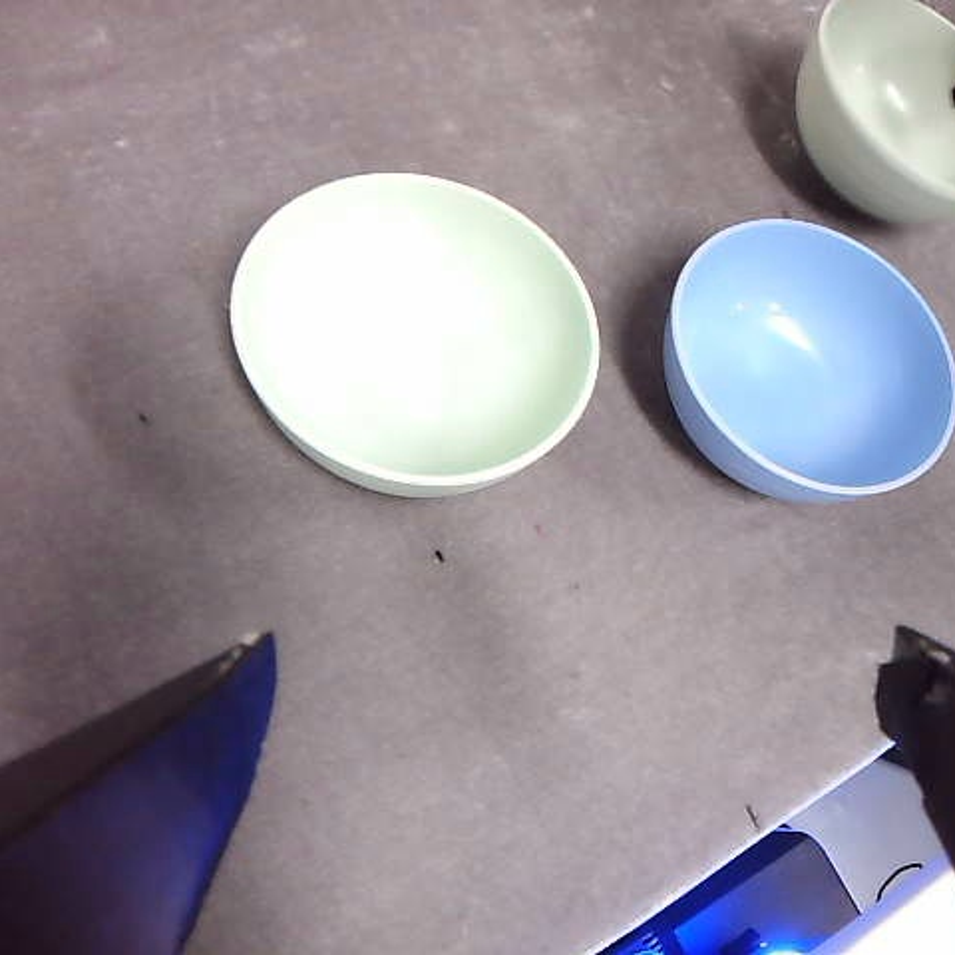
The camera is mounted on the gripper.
What lateral correction lines the TCP up with the pale green bowl at (416,337)? Tell me briefly.
Looks like 2.9 inches left.

In this wrist-cam shot, is the blue bowl at (810,363) right of the fingers?
Yep

Would the hand remain short of the blue bowl at (810,363) following a 20 inches forward move along its axis?
Nope

Checking: how far is the pale green bowl at (416,337) from my camera right now? Tell me briefly.
Estimated at 15.4 inches.

